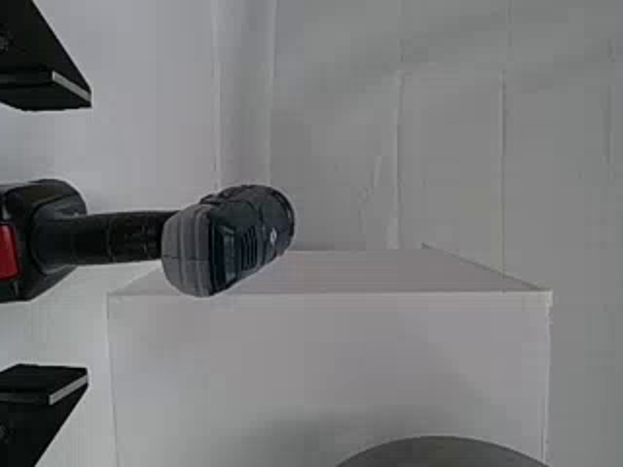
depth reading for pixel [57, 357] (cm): 30.0
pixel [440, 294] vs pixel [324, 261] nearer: pixel [440, 294]
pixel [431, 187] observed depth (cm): 97.0
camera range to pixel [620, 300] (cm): 100.6
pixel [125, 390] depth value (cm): 38.3
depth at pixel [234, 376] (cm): 38.6
